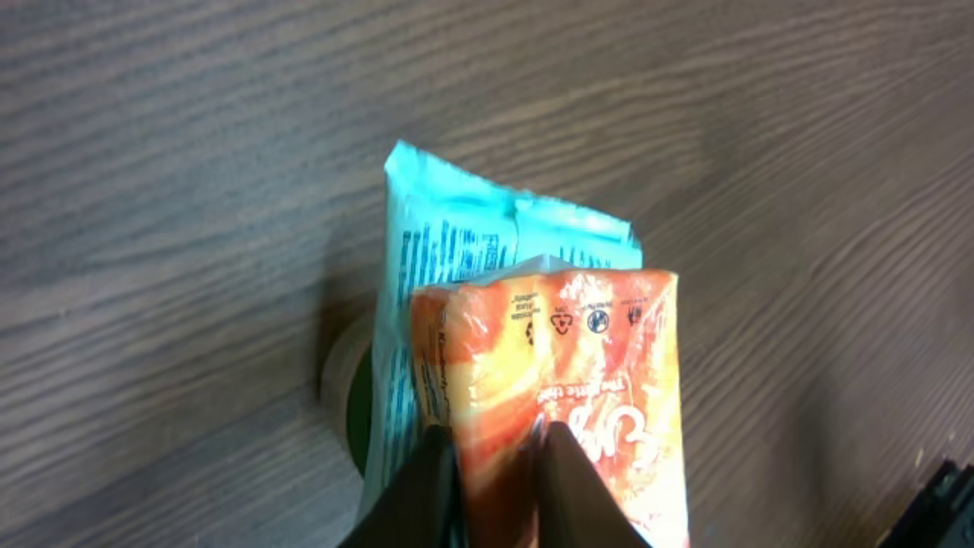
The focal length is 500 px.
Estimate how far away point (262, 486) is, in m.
0.187
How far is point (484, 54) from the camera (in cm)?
23.9
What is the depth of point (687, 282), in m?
0.287
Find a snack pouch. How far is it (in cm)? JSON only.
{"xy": [545, 340], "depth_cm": 9.3}
